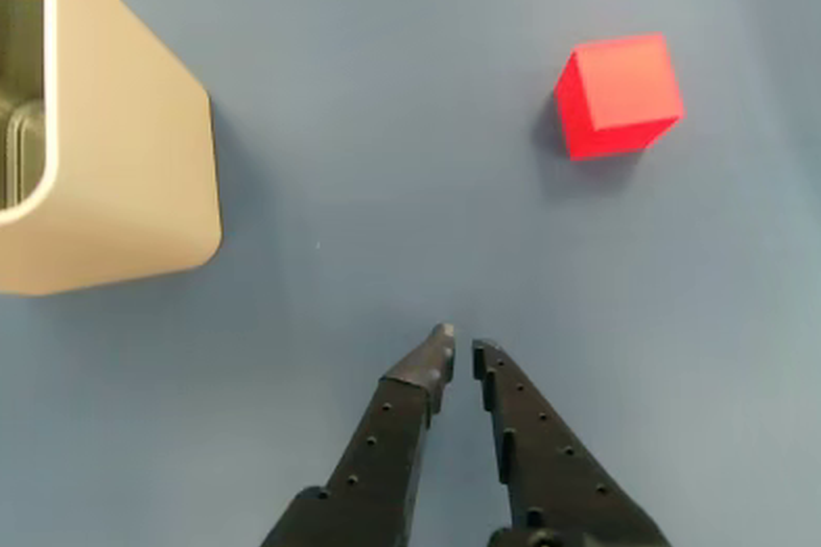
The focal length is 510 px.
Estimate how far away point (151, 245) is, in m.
0.147
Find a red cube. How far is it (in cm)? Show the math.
Position in the image: (621, 92)
Endpoints: (559, 110), (676, 81)
Size in the image = √((676 - 559)² + (110 - 81)²) = 121 px
Actual size ≈ 3.7 cm
Depth = focal length · actual size / size in the image = 510 · 3.7 / 121 = 15.6 cm
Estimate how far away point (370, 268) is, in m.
0.177
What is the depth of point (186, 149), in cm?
16.2
